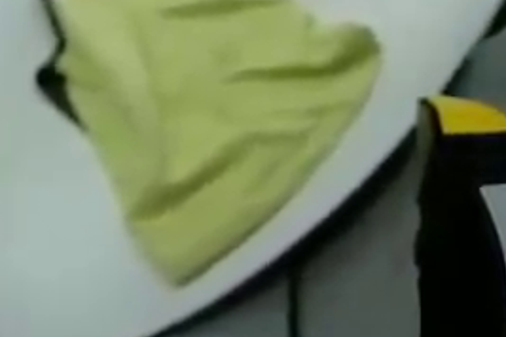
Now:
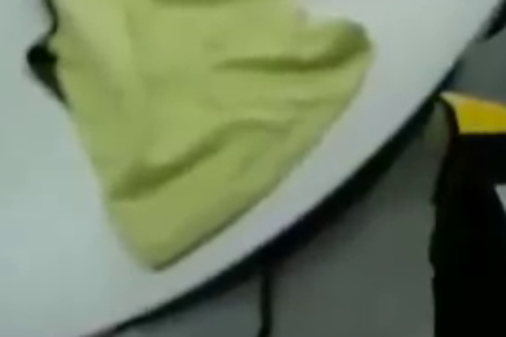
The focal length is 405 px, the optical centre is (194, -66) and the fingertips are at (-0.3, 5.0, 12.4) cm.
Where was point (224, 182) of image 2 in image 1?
[242, 194]
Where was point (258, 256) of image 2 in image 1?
[280, 264]
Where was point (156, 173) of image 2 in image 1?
[173, 190]
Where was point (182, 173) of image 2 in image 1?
[200, 188]
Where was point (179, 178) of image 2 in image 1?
[196, 194]
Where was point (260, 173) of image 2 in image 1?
[277, 183]
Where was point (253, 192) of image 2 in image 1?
[270, 202]
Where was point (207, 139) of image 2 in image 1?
[223, 152]
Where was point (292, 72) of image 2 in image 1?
[303, 80]
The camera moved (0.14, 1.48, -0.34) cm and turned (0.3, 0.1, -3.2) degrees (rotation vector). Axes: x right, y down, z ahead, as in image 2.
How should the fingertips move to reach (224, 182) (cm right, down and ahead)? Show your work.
In image 1: (242, 194)
Lens distortion: too large to triangulate
Estimated depth ≈ 26.4 cm
Right of the camera ≈ 2.3 cm
Down from the camera ≈ 18.8 cm
Offset = (right, down, depth) − fingertips = (2.3, 18.8, 26.4) − (-0.3, 5.0, 12.4) = (2.6, 13.8, 14.0) cm
Between the fingers? no
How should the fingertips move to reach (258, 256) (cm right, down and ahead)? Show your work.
In image 1: (280, 264)
Lens distortion: too large to triangulate
Estimated depth ≈ 21.3 cm
Right of the camera ≈ 4.5 cm
Down from the camera ≈ 22.5 cm
Offset = (right, down, depth) − fingertips = (4.5, 22.5, 21.3) − (-0.3, 5.0, 12.4) = (4.8, 17.5, 8.9) cm
Between the fingers? no
